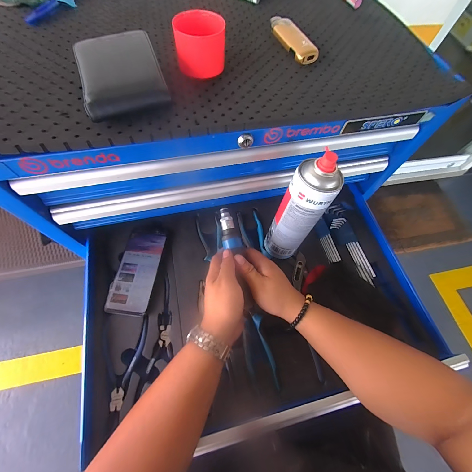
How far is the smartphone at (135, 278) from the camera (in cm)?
43.3
